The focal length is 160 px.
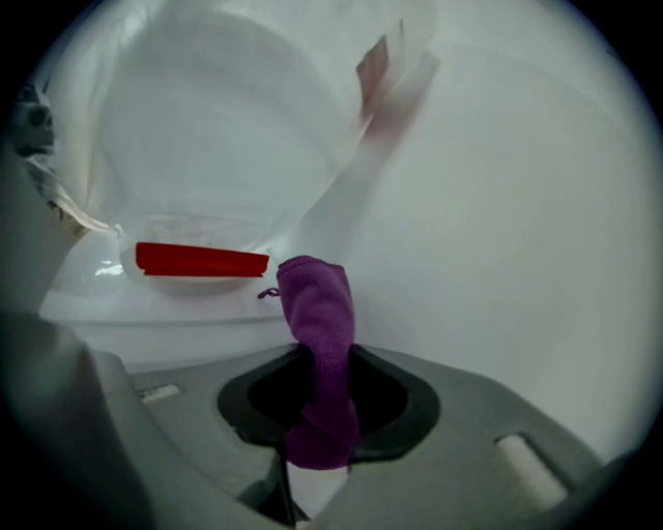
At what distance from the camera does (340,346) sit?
95 mm

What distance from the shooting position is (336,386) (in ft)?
0.287

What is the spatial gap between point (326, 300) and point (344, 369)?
0.155 feet

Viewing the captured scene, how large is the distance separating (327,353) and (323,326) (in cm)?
1.8

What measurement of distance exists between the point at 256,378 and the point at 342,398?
65mm

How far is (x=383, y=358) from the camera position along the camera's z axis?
74mm

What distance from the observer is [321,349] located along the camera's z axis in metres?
0.092

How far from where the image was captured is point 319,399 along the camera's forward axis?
0.087 metres

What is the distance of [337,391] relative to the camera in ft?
0.285

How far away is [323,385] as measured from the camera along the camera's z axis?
88 mm

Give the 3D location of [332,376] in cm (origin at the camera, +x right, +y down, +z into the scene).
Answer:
(0.0, 7.2, 8.8)

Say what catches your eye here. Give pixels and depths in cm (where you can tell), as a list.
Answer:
- cloth [316,322]: 10.1 cm
- red strip [201,259]

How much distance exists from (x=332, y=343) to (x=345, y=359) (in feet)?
0.047

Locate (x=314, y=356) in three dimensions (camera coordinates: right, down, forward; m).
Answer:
(-0.011, 0.059, 0.092)

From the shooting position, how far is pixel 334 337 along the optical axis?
97mm
